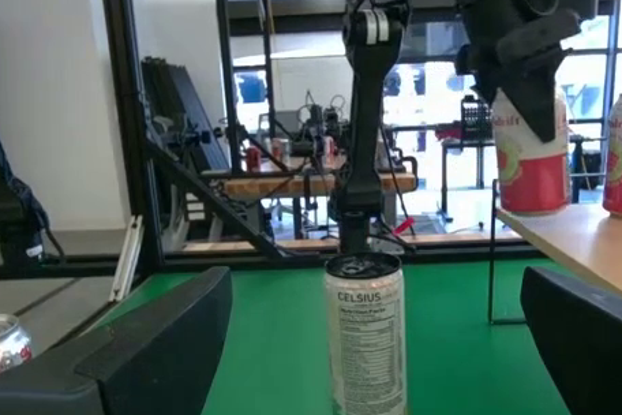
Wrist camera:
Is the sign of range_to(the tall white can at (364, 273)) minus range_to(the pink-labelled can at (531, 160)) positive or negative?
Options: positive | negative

negative

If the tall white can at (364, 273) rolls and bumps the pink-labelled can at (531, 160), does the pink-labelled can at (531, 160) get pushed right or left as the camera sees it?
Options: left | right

right

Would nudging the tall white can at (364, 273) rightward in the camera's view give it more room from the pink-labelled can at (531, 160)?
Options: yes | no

no

